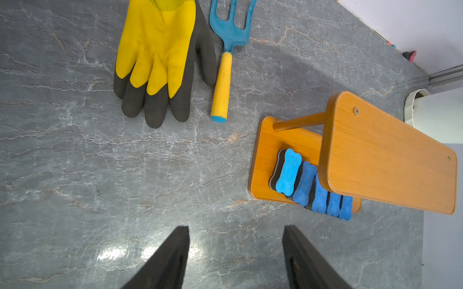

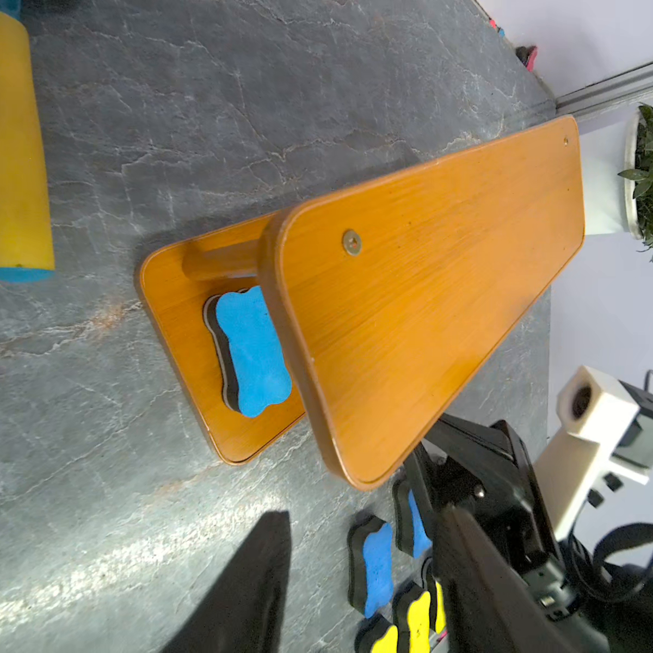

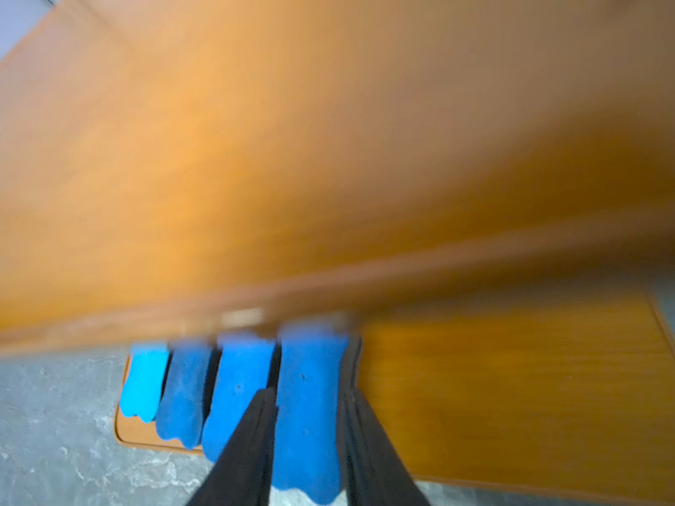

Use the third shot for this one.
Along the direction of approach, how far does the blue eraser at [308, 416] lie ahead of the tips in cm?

1.6 cm

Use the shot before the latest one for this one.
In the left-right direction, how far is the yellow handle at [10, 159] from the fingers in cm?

left by 14.2 cm

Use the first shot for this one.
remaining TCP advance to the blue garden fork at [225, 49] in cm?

22.9 cm

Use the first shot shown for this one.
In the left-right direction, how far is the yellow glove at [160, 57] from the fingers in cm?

left by 9.6 cm

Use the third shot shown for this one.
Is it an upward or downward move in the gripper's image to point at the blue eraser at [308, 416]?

down

